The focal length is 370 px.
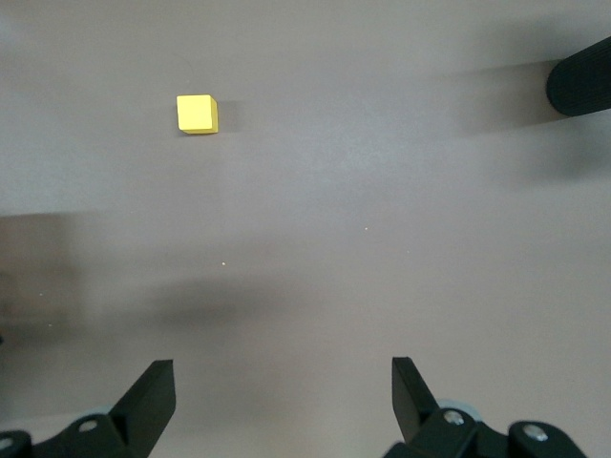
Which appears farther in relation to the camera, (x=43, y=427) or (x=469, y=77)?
(x=43, y=427)

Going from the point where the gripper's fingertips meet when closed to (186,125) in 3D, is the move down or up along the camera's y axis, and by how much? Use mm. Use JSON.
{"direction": "up", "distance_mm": 215}

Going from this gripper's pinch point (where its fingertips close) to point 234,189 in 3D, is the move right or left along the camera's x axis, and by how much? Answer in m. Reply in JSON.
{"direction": "left", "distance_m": 0.109}

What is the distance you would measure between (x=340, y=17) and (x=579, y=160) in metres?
0.461

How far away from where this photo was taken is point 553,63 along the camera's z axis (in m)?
0.593

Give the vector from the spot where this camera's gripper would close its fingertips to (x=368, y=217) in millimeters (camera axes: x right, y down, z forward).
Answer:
(111, -82, 450)

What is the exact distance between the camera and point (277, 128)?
0.594 meters

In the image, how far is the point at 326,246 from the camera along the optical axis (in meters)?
0.618

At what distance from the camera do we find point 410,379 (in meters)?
0.137

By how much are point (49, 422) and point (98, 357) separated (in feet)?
0.493

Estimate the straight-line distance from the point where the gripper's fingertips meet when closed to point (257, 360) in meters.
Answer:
0.508

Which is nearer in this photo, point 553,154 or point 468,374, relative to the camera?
point 553,154

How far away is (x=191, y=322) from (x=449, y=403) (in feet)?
1.559

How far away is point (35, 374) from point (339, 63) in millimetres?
732

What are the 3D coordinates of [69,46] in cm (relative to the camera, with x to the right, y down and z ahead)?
(-37.3, -28.8, 57.1)

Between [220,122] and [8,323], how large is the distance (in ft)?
1.624

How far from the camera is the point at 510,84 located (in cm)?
59.5

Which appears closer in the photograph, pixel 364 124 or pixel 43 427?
pixel 364 124

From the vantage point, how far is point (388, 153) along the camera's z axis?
603mm

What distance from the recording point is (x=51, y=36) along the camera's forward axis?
56.9 cm

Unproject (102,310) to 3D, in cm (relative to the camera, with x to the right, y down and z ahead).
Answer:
(-34.8, 13.6, 62.1)

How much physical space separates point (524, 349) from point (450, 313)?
0.504 ft

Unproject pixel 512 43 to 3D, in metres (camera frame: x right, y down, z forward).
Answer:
(0.328, -0.301, 0.588)

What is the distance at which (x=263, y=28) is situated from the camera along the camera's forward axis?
0.576m

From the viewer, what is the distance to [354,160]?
1.979 ft
